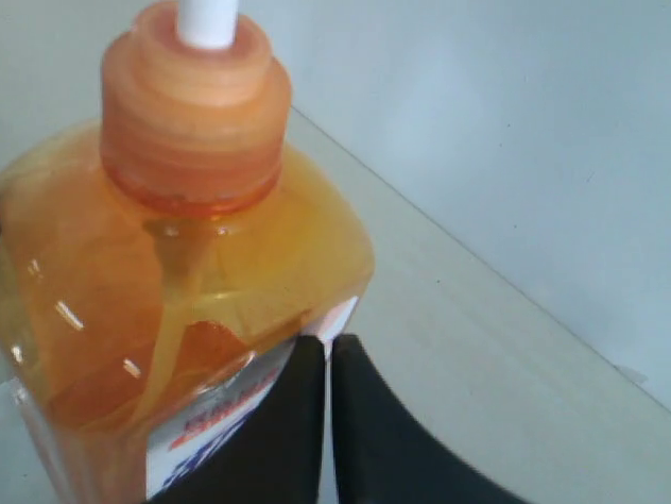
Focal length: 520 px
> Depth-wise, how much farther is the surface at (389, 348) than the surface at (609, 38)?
Approx. 2.1 inches.
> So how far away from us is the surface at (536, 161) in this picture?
Approx. 14.3 inches.
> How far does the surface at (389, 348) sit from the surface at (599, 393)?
Approx. 6.1 inches.
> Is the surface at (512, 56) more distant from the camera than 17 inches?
No.
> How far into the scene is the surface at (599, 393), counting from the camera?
Approx. 14.9 inches.
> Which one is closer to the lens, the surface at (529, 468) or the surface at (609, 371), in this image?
The surface at (529, 468).
